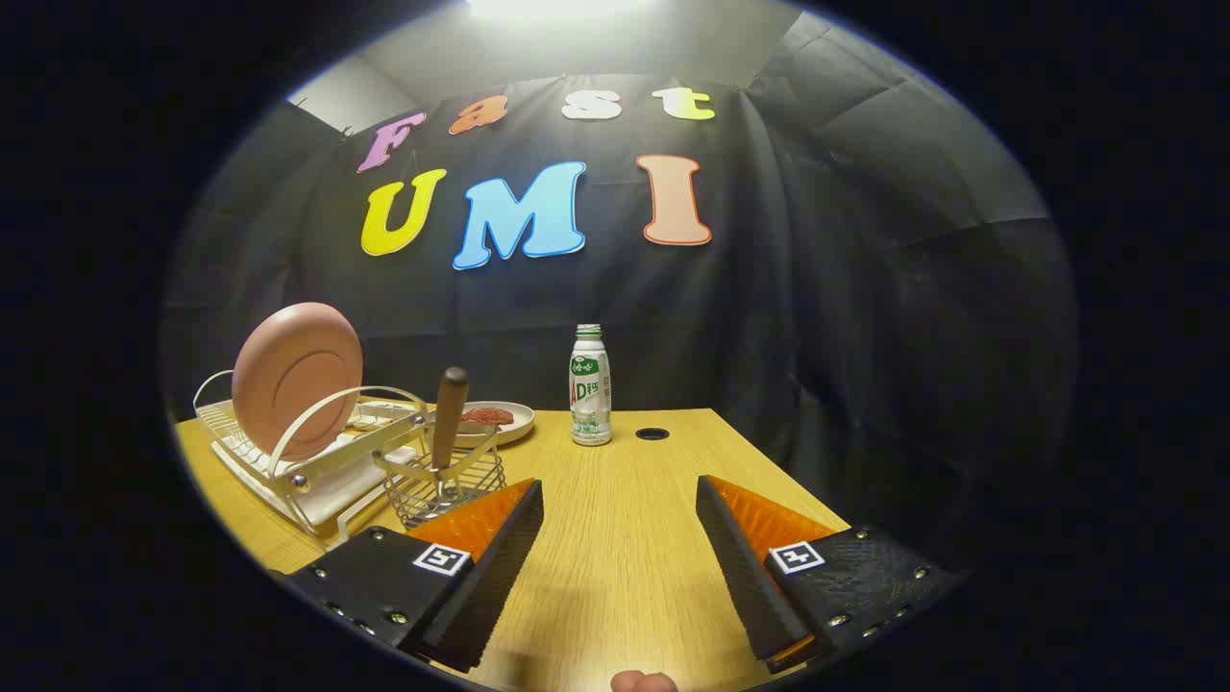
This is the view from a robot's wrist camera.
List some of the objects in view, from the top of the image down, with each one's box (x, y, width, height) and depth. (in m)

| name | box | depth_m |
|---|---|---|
| colorful letter cutout | [636, 155, 76, 90] | 0.627 |
| colorful letter cutout | [453, 161, 132, 109] | 0.629 |
| colorful letter cutout | [360, 169, 86, 87] | 0.626 |
| white green bottle | [569, 324, 43, 122] | 0.420 |
| white plate | [455, 401, 80, 48] | 0.525 |
| red meat | [460, 408, 53, 23] | 0.510 |

